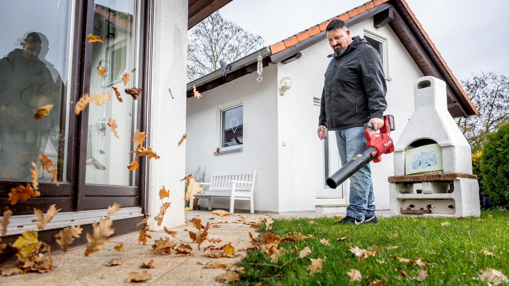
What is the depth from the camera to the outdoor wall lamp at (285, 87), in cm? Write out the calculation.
Opposite edges: (284, 77), (283, 95)
True span parallel to the image plane ≈ 31.8 cm
Apparent span = √((284 - 283)² + (95 - 77)²) = 18 px
Focal length ≈ 340 px
Depth = focal length × true span / apparent span = 340 × 31.8 / 18 = 600.7 cm
